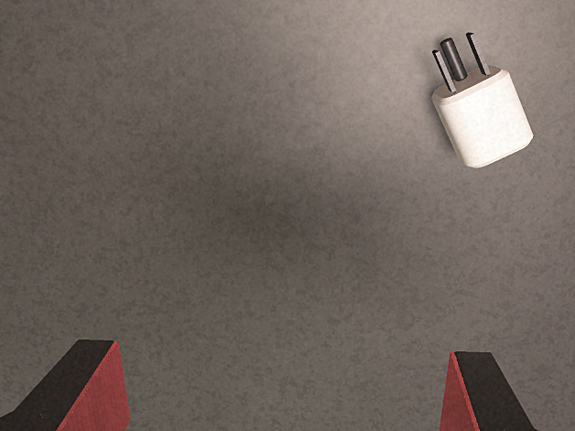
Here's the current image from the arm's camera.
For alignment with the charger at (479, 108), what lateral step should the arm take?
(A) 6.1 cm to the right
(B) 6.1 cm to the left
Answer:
A
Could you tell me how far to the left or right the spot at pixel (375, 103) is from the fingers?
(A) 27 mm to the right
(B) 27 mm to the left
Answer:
A
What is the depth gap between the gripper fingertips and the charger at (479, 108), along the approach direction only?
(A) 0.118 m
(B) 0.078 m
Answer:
B
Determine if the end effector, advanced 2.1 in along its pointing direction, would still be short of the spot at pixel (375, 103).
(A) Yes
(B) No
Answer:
A
